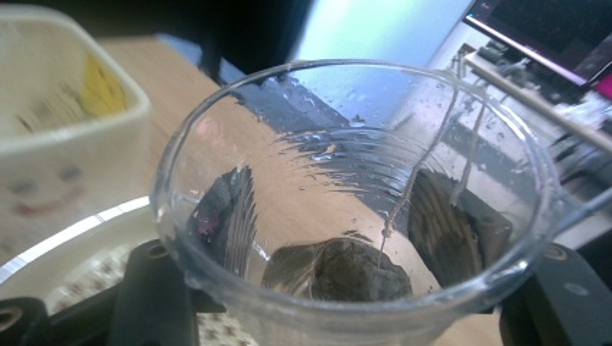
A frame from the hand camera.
What's the distance to the surface at (143, 108) from the camera position, in millimetres? Answer in a sentence.
From the look of it, the surface at (143, 108) is 250 mm from the camera.
Is the surface at (108, 165) in front of the surface at (477, 33), as seen from the camera?
yes
distance from the surface at (477, 33) to the surface at (20, 104), in millimetres? Answer in a sentence.
The 3D distance between the surface at (477, 33) and the surface at (20, 104) comes to 1862 mm.
